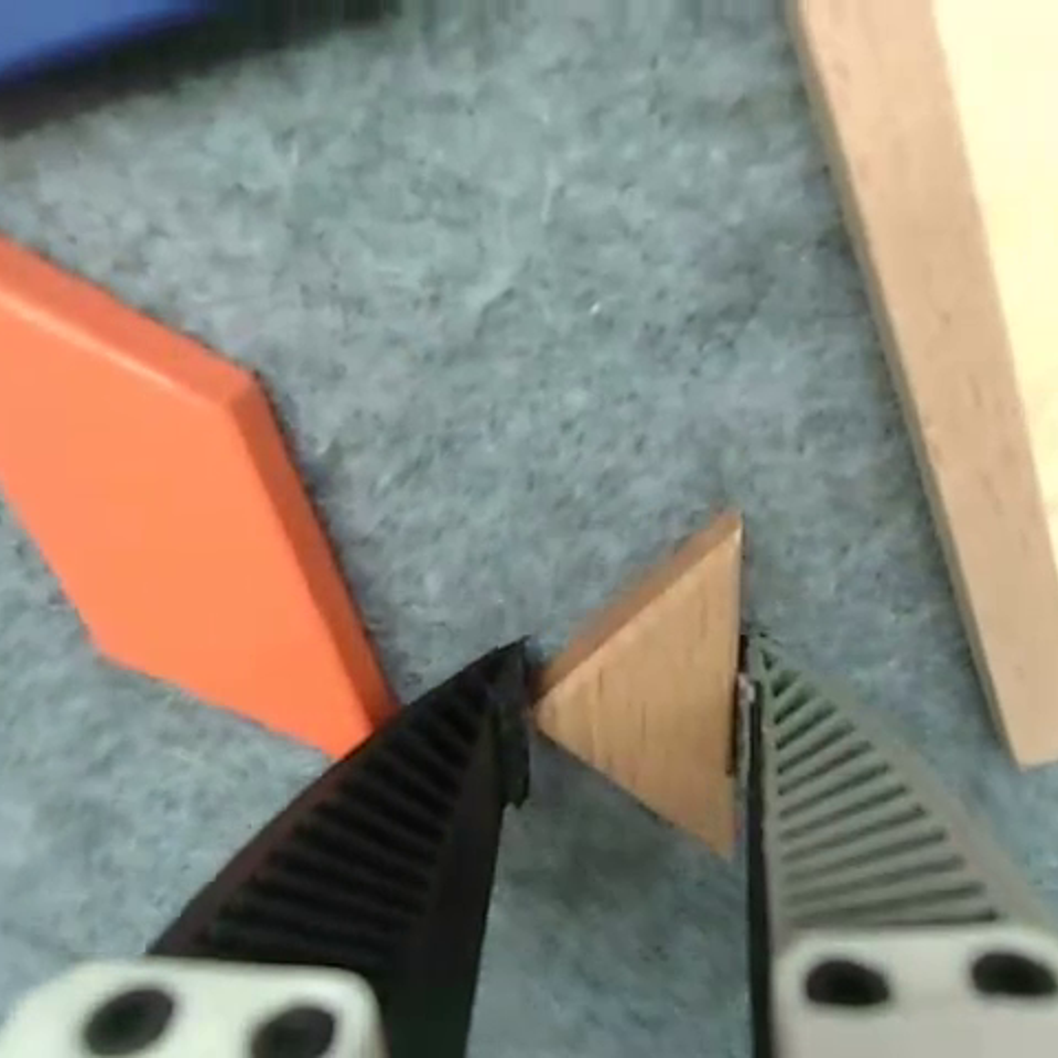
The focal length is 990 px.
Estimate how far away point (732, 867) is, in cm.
14.1
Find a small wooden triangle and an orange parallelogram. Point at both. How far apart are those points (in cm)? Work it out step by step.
Small wooden triangle: pixel (660, 682), depth ≈ 11.0 cm
Orange parallelogram: pixel (142, 472), depth ≈ 9.4 cm
Difference in the image plane ≈ 5.4 cm
Depth difference = 11.0 − 9.4 = 1.6 cm
Straight-line distance = √(difference in the image plane² + depth difference²) = √(5.4² + 1.6²) = 5.6 cm
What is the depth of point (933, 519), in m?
0.104
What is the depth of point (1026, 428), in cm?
9.7
